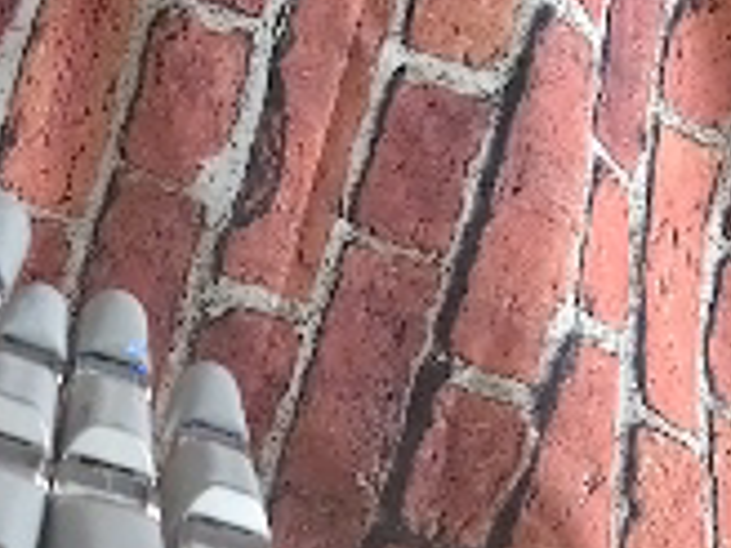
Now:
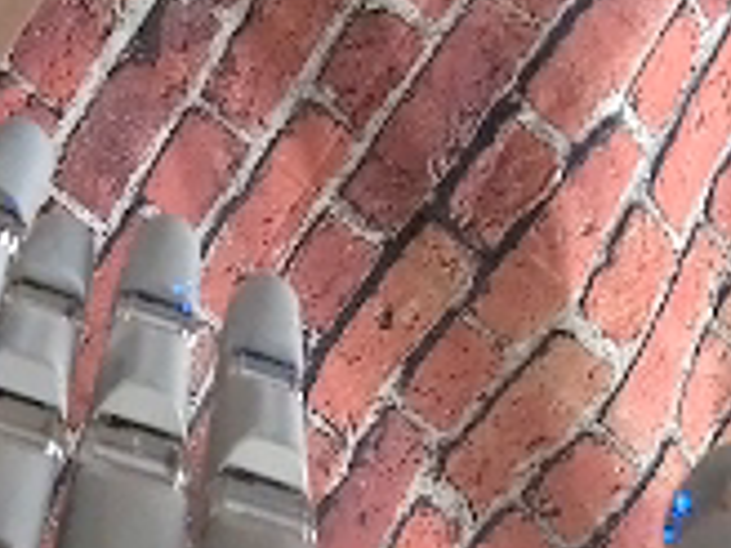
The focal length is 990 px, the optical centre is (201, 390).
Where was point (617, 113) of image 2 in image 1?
[575, 328]
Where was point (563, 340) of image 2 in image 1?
out of view
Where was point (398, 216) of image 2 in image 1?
out of view
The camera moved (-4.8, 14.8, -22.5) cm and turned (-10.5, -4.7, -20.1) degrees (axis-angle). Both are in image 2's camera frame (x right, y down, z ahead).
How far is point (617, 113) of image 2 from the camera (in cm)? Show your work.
Same point in image 1: (575, 328)
Lens distortion: small, but non-square pixels can throw off triangulation
Depth by eye ≈ 75.5 cm
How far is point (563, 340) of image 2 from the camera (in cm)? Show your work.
Same point in image 1: out of view, so can't triangulate
Depth by eye ≈ 79.2 cm
